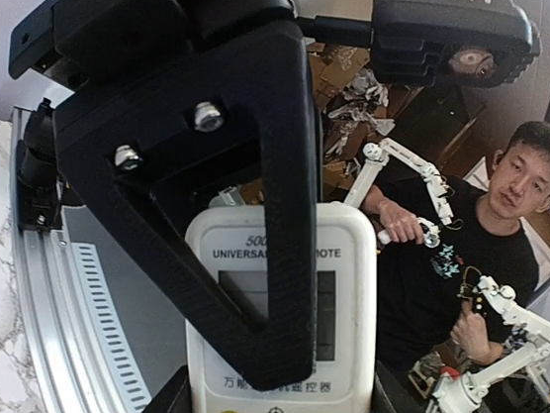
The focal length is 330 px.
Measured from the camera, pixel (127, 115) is 6.8 cm away.
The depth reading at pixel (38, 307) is 31.4 cm.
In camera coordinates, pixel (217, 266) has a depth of 8.0 cm.
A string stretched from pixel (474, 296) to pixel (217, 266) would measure 87.0 cm.
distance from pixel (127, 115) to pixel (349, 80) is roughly 316.6 cm
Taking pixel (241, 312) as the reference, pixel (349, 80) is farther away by 284.9 cm.
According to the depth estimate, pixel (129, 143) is 7.0 cm from the camera.
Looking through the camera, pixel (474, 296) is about 73.7 cm away.
